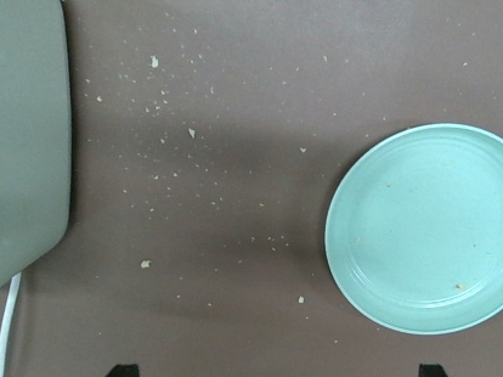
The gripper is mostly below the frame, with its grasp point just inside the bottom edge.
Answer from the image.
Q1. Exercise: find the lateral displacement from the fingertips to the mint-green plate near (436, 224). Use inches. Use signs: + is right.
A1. 5.0

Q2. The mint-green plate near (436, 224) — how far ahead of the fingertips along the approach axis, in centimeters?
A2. 27.3

